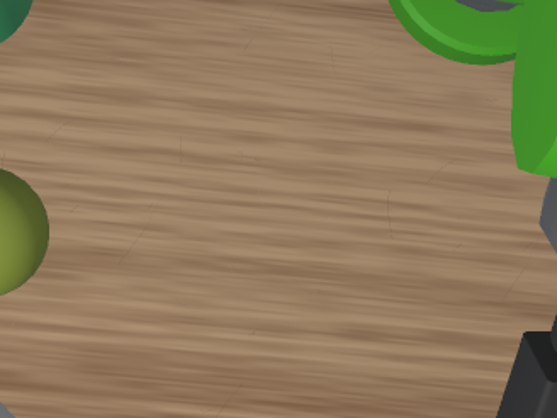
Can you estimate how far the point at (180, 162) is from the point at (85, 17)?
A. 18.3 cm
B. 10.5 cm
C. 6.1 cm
B. 10.5 cm
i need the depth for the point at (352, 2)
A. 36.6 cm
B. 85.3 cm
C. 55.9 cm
B. 85.3 cm
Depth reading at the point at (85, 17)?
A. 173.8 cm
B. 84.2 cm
B. 84.2 cm
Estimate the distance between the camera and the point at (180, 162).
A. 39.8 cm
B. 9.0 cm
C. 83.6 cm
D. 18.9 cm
C. 83.6 cm
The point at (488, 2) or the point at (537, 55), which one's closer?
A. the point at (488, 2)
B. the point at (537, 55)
B. the point at (537, 55)
